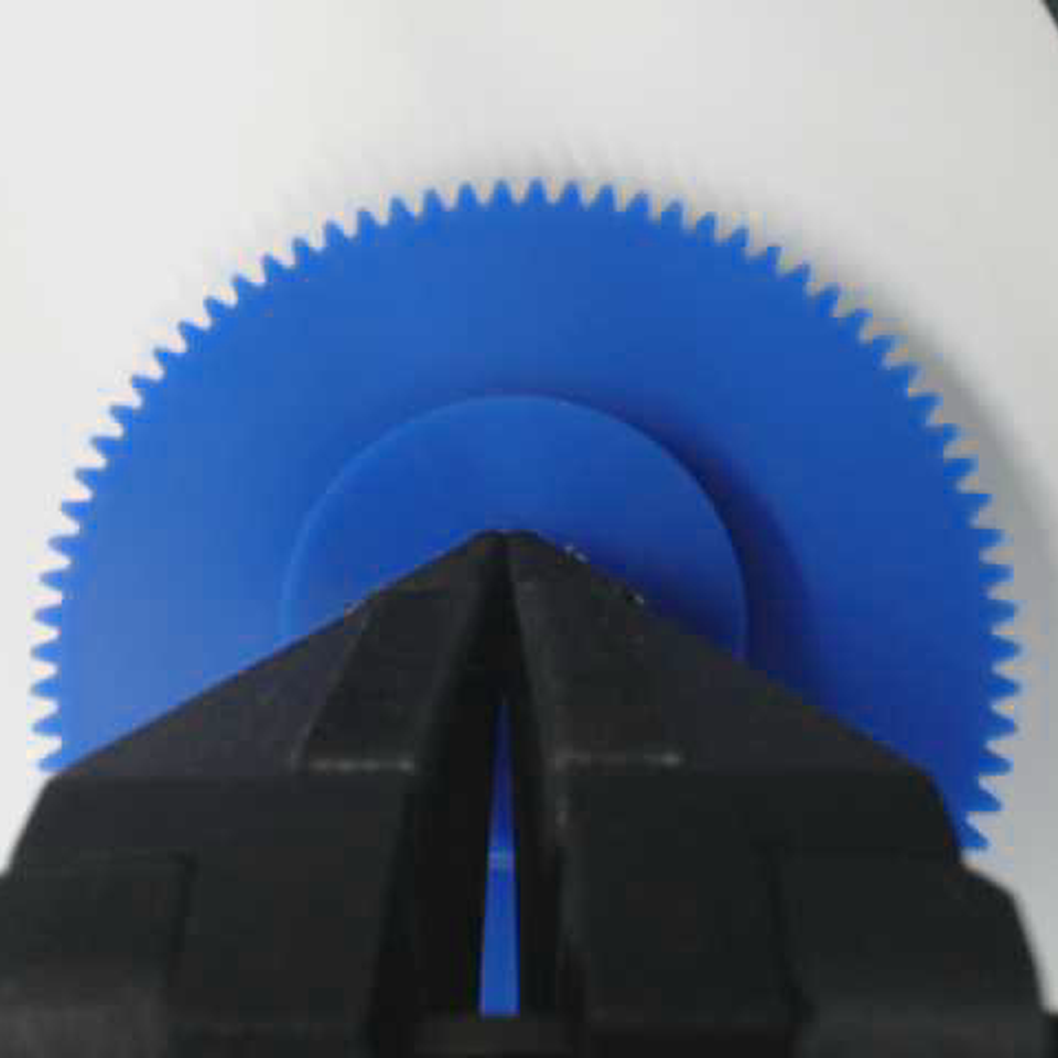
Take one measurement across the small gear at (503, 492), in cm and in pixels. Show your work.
Physical span ≈ 10.8 cm
Opposite edges: (102, 457), (998, 536)
Span in the image = sqrt((998 - 102)^2 + (536 - 457)^2) = 899 px
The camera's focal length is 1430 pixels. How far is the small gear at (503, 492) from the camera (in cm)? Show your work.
Depth = focal length * physical span / span in the image = 1430 * 10.8 / 899 = 17.2 cm
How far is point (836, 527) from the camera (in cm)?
17.1
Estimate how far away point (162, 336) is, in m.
0.194
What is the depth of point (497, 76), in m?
0.196
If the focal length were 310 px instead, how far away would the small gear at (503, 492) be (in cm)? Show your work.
Depth = focal length * physical span / span in the image = 310 * 10.8 / 899 = 3.7 cm
